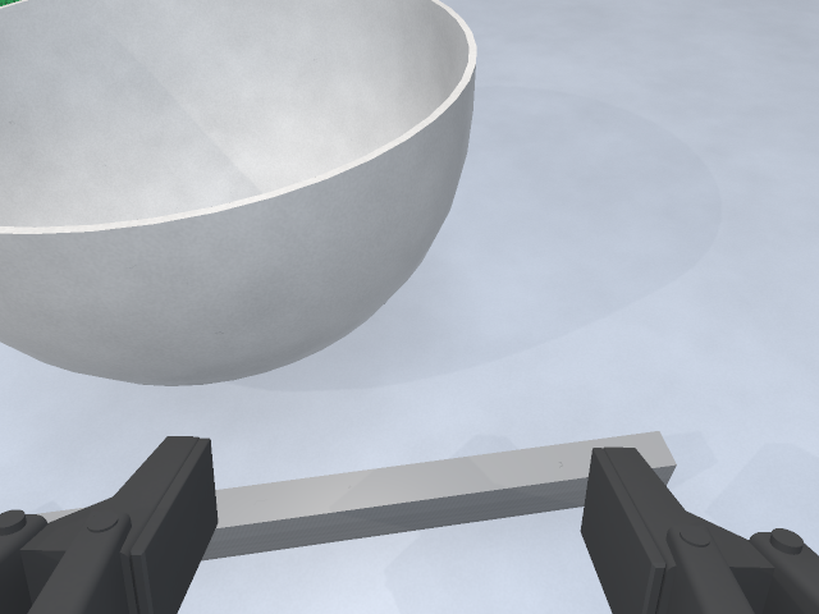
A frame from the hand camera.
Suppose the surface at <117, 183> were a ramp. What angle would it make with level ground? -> 50 deg.
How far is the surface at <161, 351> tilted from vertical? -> 13 deg.
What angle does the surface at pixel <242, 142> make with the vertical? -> 36 deg.
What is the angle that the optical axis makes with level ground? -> 44 deg.
